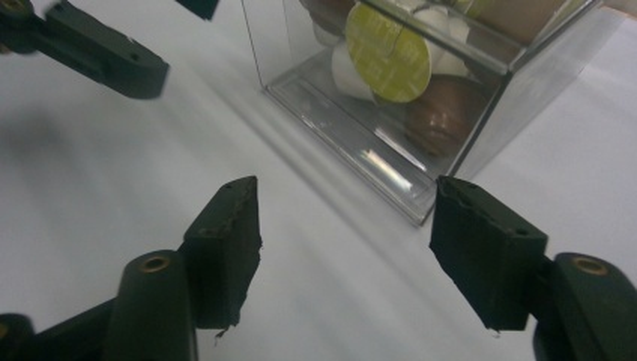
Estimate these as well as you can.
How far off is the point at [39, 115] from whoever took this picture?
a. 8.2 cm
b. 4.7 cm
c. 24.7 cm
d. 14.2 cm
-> c.
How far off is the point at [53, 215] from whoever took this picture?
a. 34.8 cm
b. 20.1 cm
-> b.
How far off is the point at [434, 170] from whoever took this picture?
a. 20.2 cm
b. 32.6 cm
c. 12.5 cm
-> a.
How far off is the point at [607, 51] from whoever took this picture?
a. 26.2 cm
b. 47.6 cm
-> a.
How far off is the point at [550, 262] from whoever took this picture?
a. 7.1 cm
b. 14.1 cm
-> a.
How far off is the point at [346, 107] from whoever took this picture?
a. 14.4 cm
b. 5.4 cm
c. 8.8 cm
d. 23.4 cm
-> d.
